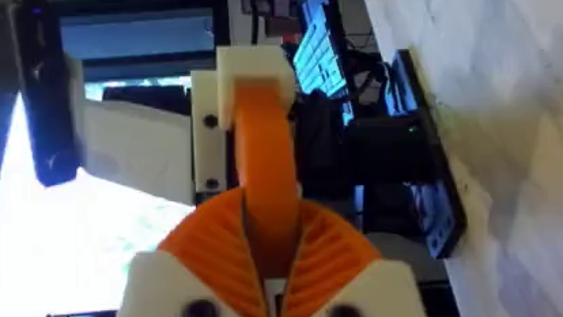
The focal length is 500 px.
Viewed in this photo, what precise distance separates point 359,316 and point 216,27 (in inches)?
126.08

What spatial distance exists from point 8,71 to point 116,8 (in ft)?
2.594

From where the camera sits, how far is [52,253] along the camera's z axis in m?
2.557

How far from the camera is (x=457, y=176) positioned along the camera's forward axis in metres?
0.401

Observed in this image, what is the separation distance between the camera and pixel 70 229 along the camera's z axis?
2.642m

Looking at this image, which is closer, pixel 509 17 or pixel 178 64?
pixel 509 17

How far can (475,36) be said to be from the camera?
0.353 metres

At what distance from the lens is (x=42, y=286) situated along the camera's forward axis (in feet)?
8.090

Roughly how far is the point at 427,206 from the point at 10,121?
2938 millimetres

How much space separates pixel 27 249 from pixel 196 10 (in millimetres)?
1803

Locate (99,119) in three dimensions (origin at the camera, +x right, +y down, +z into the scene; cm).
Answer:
(-12.4, -2.7, 33.7)

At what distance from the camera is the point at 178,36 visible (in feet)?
10.800

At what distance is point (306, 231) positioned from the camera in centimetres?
16.9

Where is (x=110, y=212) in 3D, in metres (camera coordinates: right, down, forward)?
(-0.958, 0.306, 2.756)

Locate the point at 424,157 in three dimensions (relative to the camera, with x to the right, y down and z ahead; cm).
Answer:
(12.4, -0.1, 43.6)

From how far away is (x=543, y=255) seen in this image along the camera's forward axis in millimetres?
286

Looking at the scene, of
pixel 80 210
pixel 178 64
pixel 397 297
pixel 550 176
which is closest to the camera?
pixel 397 297

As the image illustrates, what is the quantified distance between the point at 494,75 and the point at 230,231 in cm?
24.2

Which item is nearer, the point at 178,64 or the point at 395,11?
the point at 395,11

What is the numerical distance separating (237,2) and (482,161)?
10.024ft

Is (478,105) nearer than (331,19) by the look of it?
Yes

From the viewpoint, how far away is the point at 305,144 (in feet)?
1.332

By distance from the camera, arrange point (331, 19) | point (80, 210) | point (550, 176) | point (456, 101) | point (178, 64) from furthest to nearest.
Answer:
point (178, 64)
point (80, 210)
point (331, 19)
point (456, 101)
point (550, 176)
